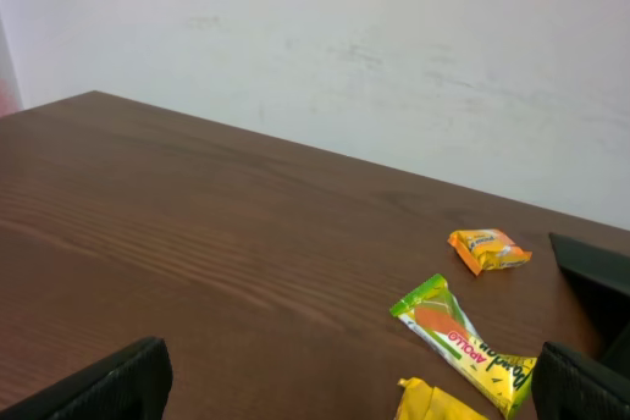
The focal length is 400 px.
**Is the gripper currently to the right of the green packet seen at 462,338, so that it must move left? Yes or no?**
No

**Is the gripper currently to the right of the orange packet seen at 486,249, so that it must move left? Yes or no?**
No

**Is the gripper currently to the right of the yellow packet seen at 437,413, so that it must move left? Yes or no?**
No

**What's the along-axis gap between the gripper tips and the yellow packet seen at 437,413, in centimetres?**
9.7 cm from the fingertips.

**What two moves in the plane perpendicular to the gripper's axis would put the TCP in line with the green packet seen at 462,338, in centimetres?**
It's 8.6 cm right and 14.4 cm down.

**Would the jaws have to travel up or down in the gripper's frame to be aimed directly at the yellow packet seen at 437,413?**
It's down in the gripper's frame.

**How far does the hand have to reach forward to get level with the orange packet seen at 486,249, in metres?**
Around 0.297 m forward.

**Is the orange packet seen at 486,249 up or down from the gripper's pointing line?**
Go down.

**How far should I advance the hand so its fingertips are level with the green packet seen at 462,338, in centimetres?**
Approximately 16.3 cm.

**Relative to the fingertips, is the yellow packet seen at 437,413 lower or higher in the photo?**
In the photo, the yellow packet seen at 437,413 appears lower than the fingertips.

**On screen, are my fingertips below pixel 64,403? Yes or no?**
No.

